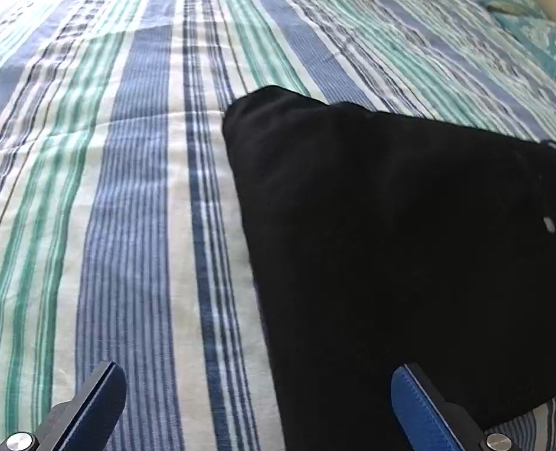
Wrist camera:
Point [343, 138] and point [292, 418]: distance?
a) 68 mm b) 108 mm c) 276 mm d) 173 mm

d) 173 mm

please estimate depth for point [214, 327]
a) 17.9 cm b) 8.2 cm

a) 17.9 cm

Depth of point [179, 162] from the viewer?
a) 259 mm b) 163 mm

a) 259 mm

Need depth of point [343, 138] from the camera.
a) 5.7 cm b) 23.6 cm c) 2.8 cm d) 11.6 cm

b) 23.6 cm

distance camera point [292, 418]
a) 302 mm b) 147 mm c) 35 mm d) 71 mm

b) 147 mm

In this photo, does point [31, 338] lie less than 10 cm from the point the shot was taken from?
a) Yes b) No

b) No

